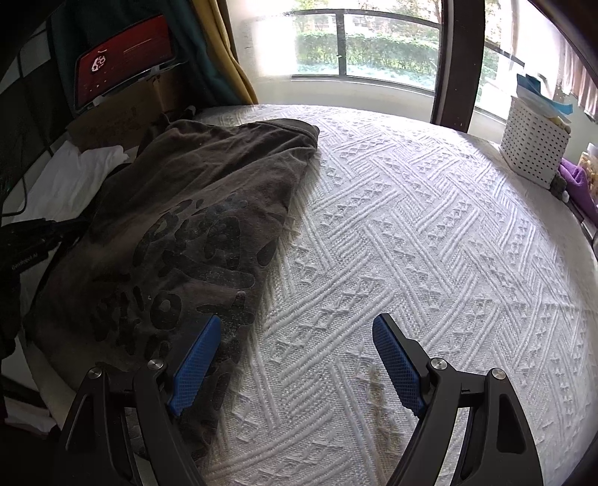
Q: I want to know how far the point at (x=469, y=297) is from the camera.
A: about 130 millimetres
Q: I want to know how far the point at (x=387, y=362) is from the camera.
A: about 92 millimetres
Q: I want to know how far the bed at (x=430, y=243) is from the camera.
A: about 162 millimetres
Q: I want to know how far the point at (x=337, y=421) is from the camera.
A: about 100 millimetres
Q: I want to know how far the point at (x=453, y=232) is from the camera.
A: about 165 millimetres
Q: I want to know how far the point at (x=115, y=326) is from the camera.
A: about 112 millimetres
